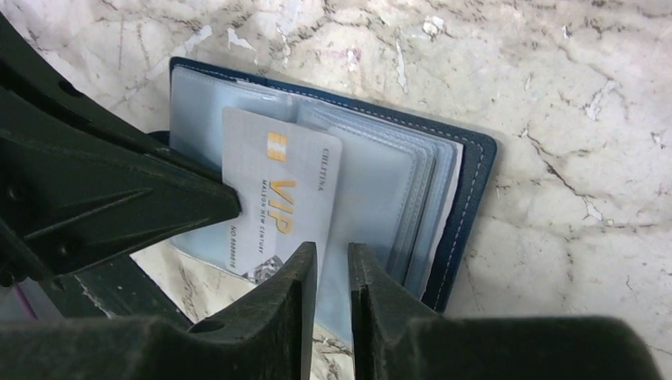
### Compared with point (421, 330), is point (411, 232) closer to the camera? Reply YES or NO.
NO

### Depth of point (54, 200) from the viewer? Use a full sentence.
From the lens, point (54, 200) is about 6 in away.

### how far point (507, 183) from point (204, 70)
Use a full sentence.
The distance of point (507, 183) from point (204, 70) is about 6 in.

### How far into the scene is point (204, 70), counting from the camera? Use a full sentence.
As far as I can tell, point (204, 70) is 8 in from the camera.

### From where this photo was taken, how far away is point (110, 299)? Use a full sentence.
Seen from the camera, point (110, 299) lies at a depth of 12 in.

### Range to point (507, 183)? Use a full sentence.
Measured from the camera, point (507, 183) is 5 in away.

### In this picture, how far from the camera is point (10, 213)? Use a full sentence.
As far as I can tell, point (10, 213) is 6 in from the camera.

